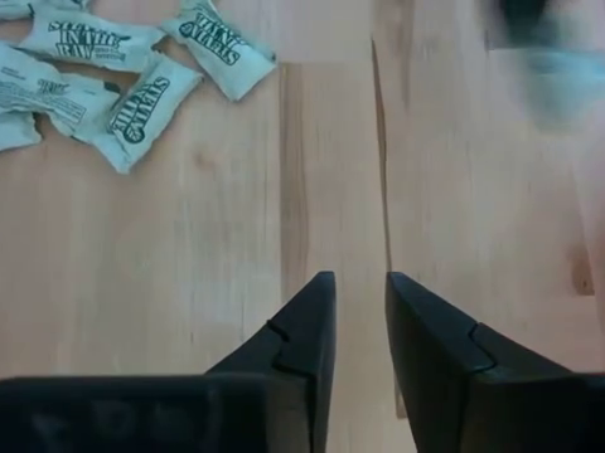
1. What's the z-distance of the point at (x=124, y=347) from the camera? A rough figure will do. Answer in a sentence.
From the viewpoint of this photo, the point at (x=124, y=347) is 16 centimeters away.
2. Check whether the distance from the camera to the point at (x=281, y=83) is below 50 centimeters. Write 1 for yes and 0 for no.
1
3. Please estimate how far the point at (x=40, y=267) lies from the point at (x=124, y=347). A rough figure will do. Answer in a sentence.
The vector from the point at (x=40, y=267) to the point at (x=124, y=347) has a length of 5 centimeters.
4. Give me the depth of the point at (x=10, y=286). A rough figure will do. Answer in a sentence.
The distance from the camera to the point at (x=10, y=286) is 17 centimeters.
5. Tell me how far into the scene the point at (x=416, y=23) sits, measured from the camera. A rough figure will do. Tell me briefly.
The scene depth at the point at (x=416, y=23) is 19 centimeters.
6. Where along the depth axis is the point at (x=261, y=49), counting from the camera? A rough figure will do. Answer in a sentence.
The distance between the lens and the point at (x=261, y=49) is 18 centimeters.
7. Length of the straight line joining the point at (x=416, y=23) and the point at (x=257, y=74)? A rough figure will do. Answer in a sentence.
In the real scene, the point at (x=416, y=23) and the point at (x=257, y=74) are separated by 8 centimeters, point to point.
